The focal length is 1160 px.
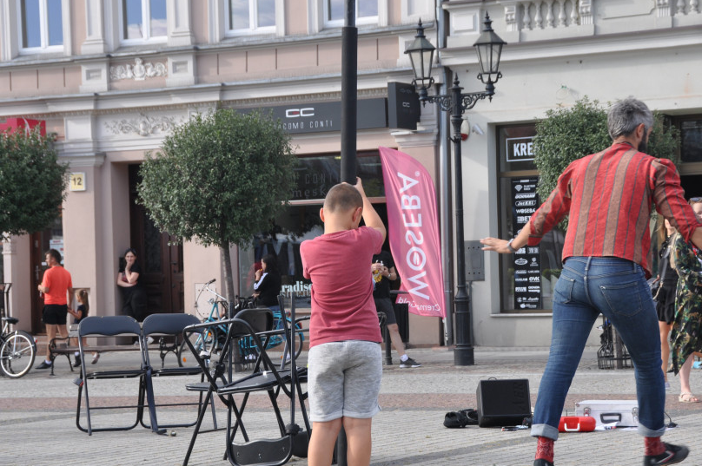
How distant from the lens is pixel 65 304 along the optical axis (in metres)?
18.0

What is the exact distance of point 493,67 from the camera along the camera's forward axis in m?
15.4

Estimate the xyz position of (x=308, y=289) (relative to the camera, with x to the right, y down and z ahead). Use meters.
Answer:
(-0.71, 0.96, 19.76)

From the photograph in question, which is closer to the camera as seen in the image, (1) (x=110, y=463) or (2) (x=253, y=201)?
(1) (x=110, y=463)

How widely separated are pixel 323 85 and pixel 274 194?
370 cm

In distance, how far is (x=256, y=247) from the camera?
20303 millimetres

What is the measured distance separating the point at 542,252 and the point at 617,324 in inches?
482

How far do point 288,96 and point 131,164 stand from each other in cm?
351

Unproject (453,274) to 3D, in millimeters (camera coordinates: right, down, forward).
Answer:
(1651, 674, 18790)

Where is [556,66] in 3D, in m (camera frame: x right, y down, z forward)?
(3.14, -2.55, 17.74)

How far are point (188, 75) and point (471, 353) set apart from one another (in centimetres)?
818

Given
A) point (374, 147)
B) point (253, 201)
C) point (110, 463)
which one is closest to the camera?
point (110, 463)

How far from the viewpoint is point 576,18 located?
57.8 ft

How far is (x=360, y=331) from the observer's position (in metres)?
5.63

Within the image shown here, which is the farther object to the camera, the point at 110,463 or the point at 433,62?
the point at 433,62

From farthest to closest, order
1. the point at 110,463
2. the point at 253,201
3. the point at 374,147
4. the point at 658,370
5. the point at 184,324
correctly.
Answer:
the point at 374,147 → the point at 253,201 → the point at 184,324 → the point at 110,463 → the point at 658,370

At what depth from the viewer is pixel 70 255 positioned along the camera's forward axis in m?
21.0

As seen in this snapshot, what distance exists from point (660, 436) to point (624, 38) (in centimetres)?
1170

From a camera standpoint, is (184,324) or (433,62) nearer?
(184,324)

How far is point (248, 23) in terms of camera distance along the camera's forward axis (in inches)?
803

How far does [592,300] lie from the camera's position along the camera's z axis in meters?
6.20

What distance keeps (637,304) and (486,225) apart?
1218cm

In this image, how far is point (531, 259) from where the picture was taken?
1842 centimetres
